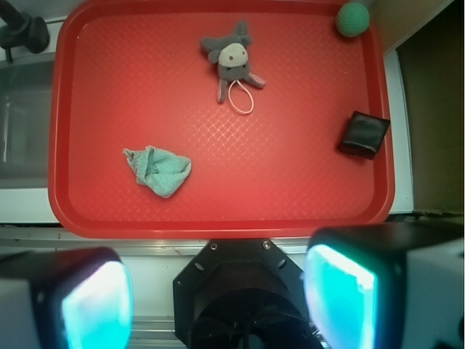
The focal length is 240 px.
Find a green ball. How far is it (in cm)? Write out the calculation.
Position in the image: (352, 18)
Endpoints: (336, 19), (369, 19)
Span in pixels = 369 − 336 = 33 px
Physical span ≈ 4.0 cm
Depth = focal length × physical span / span in pixels = 240 × 4.0 / 33 = 29.1 cm
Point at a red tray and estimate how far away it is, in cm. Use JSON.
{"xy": [219, 222], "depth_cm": 28.8}
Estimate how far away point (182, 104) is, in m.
0.299
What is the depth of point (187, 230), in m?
0.273
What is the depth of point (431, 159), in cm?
26.8
